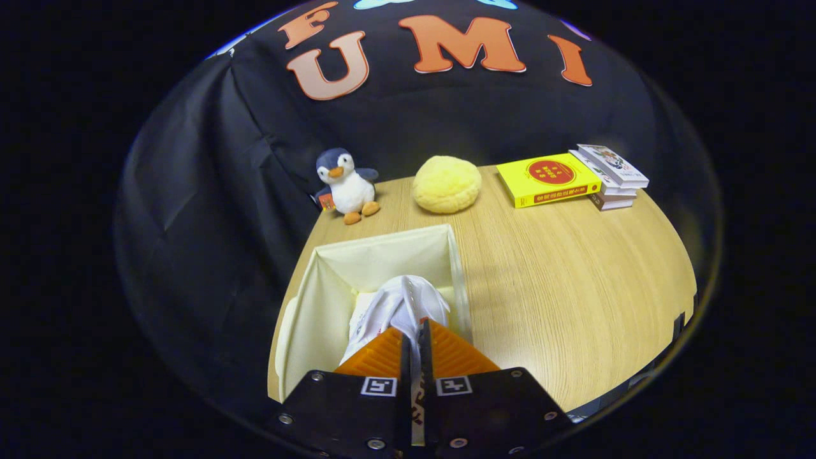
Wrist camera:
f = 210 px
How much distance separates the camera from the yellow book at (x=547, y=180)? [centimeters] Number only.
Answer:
42.4
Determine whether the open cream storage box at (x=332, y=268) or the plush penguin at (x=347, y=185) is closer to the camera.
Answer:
open cream storage box
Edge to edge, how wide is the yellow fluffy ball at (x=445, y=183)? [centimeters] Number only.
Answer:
14.7
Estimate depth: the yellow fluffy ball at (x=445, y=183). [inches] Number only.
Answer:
16.6
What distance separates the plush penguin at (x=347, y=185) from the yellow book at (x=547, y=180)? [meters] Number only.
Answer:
0.504
